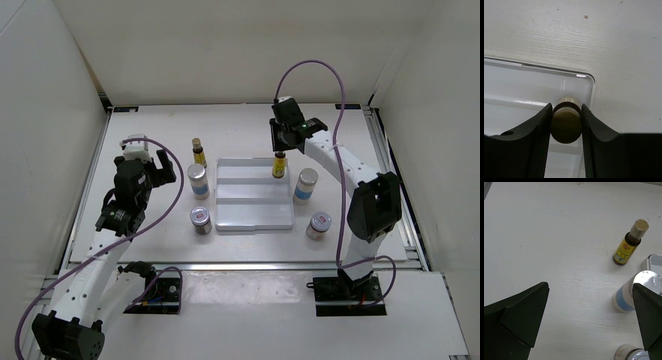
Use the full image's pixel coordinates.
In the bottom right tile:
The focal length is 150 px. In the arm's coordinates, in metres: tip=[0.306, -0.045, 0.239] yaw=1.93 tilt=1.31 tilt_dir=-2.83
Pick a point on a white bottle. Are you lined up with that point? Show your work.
White bottle: at (626, 293)
Going straight down, the gripper lands at: (577, 314)
Gap right in the image ≈ 0.081 m
Gap up in the image ≈ 0.024 m
Image right, in the arm's axes = (cos(yaw), sin(yaw)) = (cos(1.93), sin(1.93)) = (-0.352, 0.936)
Image up, in the arm's axes = (-sin(yaw), cos(yaw)) = (-0.936, -0.352)
Move = gap right * image right + gap up * image up = 0.081 * (-0.352, 0.936) + 0.024 * (-0.936, -0.352) = (-0.051, 0.067) m
Goal = tip + move = (0.306, -0.045) + (-0.051, 0.067) = (0.255, 0.022) m
Length of the move = sqrt((-0.051)^2 + 0.067^2) = 0.084 m
Lined up (within 0.02 m)? 0.084 >= 0.02, so no
